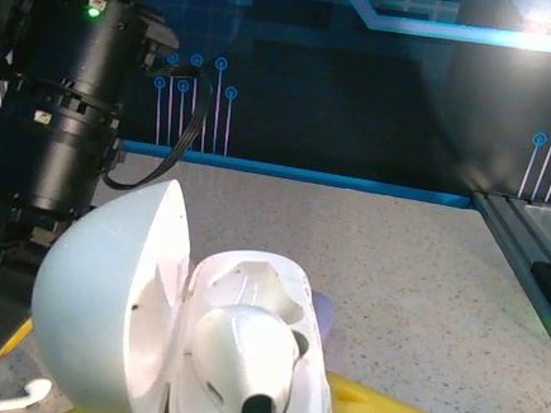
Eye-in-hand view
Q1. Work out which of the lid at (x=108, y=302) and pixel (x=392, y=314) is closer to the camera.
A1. the lid at (x=108, y=302)

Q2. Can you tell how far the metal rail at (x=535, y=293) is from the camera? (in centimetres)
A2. about 47.5 cm

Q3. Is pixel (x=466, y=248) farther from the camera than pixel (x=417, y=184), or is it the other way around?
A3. pixel (x=417, y=184)

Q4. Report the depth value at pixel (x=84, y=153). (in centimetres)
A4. about 23.3 cm

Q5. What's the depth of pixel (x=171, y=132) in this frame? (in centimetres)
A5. about 76.0 cm

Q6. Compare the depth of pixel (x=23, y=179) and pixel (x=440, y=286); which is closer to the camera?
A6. pixel (x=23, y=179)

